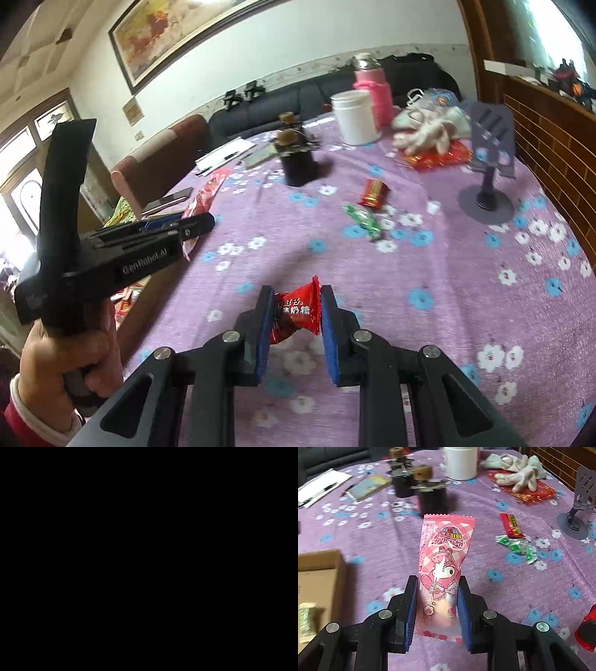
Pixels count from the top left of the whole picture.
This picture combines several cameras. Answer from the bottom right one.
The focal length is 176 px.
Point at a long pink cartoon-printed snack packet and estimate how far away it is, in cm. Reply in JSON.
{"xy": [443, 563], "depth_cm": 11.1}
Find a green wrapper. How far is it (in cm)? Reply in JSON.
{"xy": [517, 545], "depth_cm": 24.6}
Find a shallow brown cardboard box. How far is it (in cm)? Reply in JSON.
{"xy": [301, 563], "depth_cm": 23.2}
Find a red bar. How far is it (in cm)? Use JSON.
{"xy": [511, 524], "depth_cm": 27.9}
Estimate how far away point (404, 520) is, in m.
0.32
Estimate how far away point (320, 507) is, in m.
0.40
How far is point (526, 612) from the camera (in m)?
0.18
